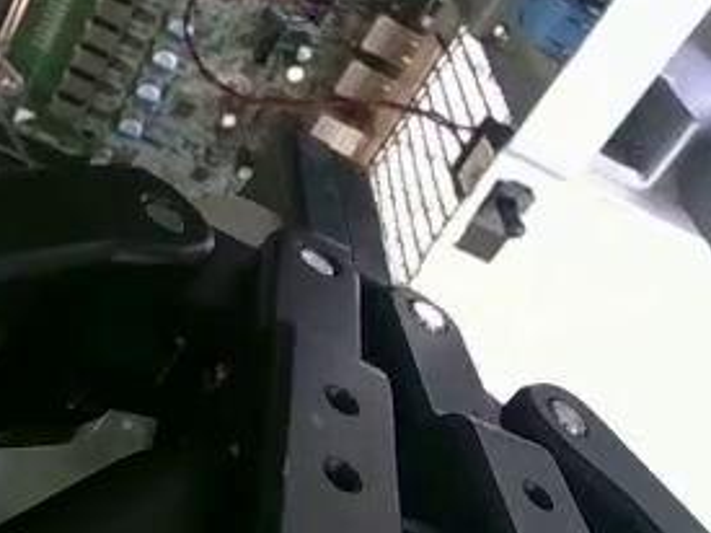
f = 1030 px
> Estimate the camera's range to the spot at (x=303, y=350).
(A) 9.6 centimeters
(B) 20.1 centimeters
(A)
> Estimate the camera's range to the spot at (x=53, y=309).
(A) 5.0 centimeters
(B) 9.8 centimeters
(B)
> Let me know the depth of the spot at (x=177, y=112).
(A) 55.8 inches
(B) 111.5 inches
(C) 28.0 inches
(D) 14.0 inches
(D)
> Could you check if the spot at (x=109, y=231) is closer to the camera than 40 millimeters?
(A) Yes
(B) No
(B)
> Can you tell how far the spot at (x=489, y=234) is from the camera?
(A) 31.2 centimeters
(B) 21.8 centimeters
(B)
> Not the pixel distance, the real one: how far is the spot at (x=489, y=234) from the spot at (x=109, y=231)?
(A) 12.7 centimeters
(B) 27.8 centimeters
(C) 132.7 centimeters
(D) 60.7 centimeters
(A)
